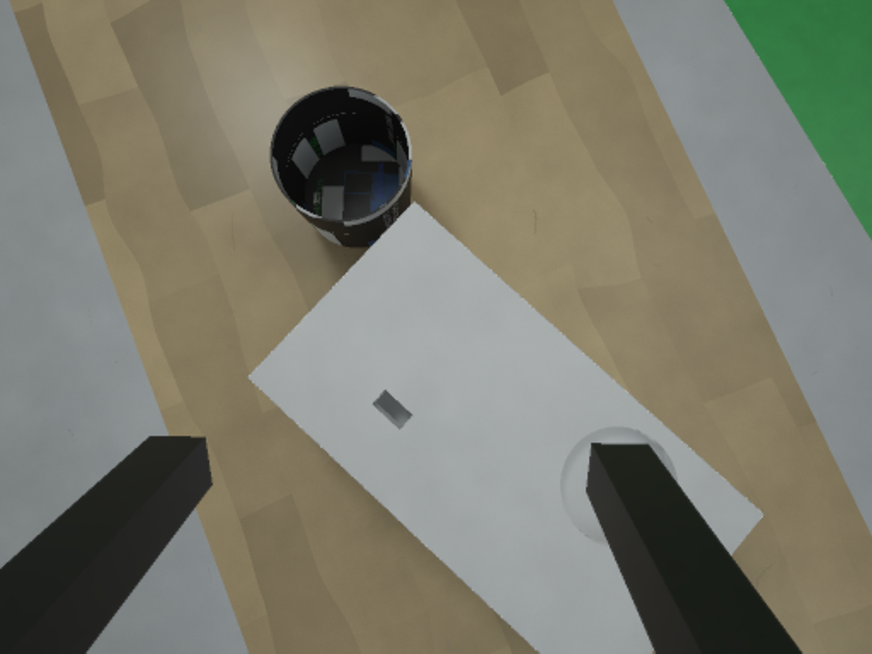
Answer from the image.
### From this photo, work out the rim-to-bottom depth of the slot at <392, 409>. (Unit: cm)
1.6 cm

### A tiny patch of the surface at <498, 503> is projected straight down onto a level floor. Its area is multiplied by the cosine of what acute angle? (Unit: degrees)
0 deg

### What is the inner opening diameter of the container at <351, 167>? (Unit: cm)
6.3 cm

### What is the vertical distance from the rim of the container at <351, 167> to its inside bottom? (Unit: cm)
5.2 cm

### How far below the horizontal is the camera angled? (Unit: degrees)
84 deg

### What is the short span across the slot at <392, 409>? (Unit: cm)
0.8 cm

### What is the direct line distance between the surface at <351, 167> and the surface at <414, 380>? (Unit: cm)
13.9 cm

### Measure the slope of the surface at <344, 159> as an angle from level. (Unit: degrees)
0 deg

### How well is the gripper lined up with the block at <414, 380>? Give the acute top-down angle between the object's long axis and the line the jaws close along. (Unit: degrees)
42 deg

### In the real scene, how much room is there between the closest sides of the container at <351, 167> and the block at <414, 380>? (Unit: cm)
1.0 cm

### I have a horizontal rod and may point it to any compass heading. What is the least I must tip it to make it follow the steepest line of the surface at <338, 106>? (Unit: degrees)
88 deg

